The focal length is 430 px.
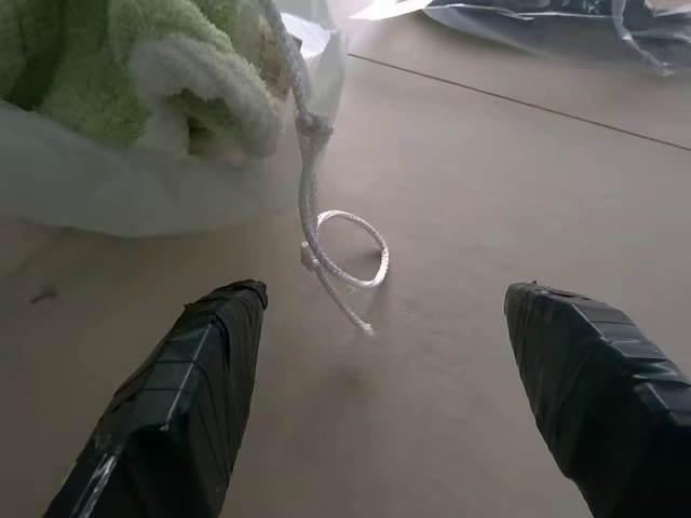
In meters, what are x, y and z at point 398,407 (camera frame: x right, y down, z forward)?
(0.019, 0.048, 0.138)

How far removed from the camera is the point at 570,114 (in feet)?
0.833

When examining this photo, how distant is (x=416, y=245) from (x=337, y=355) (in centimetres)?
6.0

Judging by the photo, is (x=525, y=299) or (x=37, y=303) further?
(x=37, y=303)

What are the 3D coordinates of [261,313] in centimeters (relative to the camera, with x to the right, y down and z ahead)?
(-1.9, 1.3, 10.3)

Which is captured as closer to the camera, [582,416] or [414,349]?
[582,416]

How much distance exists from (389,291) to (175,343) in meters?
0.109

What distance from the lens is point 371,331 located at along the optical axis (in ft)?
0.511

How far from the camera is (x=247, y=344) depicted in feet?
0.286

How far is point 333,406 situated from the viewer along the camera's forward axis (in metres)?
0.138

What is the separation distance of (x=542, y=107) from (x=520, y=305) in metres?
0.213

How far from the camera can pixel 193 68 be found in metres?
0.089

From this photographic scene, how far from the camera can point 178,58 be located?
8.8 centimetres

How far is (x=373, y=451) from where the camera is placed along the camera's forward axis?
0.129m

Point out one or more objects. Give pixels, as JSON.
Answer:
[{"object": "white cord", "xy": [325, 232]}]

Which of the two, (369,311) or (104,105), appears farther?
(369,311)

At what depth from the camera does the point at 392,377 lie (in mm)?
145
